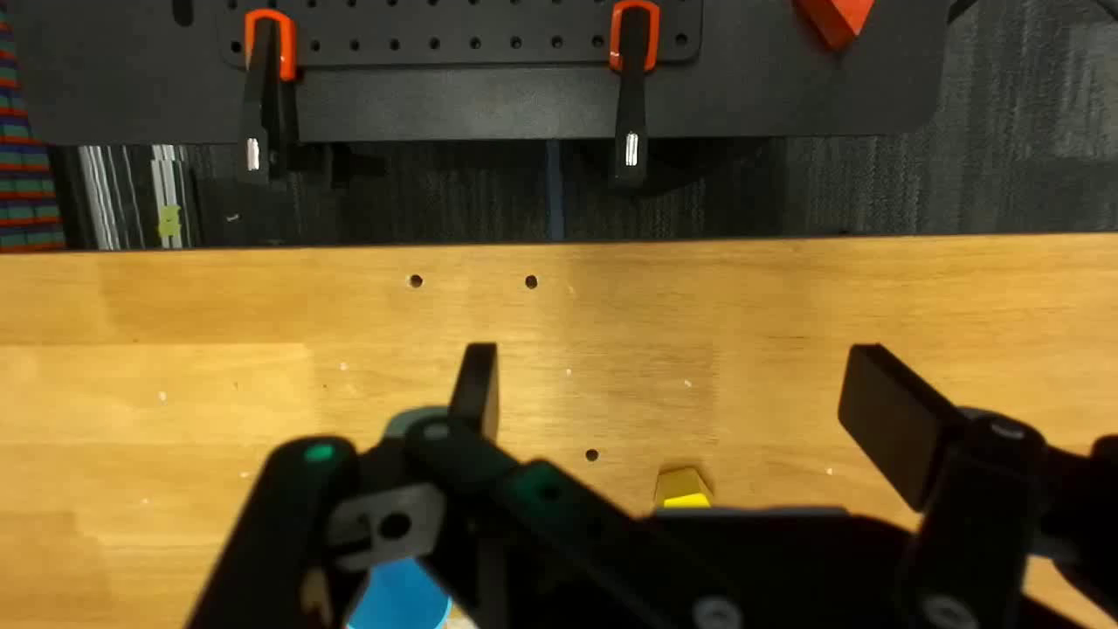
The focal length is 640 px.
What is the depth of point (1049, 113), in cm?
111.9
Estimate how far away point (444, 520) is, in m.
0.114
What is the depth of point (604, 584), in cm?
7.4
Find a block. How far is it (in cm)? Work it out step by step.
Pixel: (682, 489)
Opposite edges: (656, 487), (707, 487)
Apparent span = 707 - 656 = 51 px
Real span ≈ 3.5 cm
Distance from the camera = focal length * real span / apparent span = 640 * 3.5 / 51 = 43.9 cm
